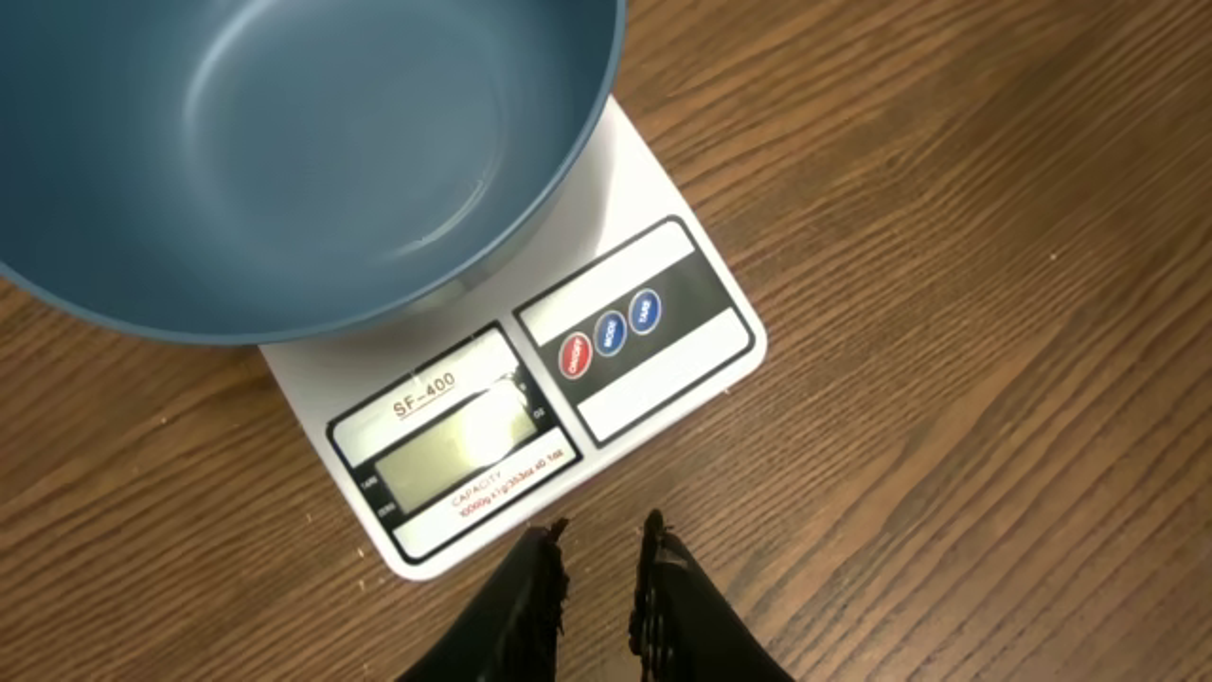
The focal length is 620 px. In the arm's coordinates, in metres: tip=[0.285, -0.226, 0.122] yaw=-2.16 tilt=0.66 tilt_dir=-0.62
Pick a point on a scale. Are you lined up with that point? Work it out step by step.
Scale: pixel (468, 406)
Going straight down, the gripper lands at: (596, 508)
Gap right in the picture ≈ -0.044 m
Gap up in the picture ≈ 0.034 m
Picture right, in the arm's axes = (cos(yaw), sin(yaw)) = (cos(-2.16), sin(-2.16)) = (-0.556, -0.831)
Picture up, in the arm's axes = (-sin(yaw), cos(yaw)) = (0.831, -0.556)
Move = gap right × picture right + gap up × picture up = -0.044 × (-0.556, -0.831) + 0.034 × (0.831, -0.556) = (0.053, 0.018) m
Goal = tip + move = (0.285, -0.226) + (0.053, 0.018) = (0.338, -0.208) m
Length of the move = √(0.053² + 0.018²) = 0.056 m
Lined up (within 0.02 m)? 0.056 ≥ 0.02, so no
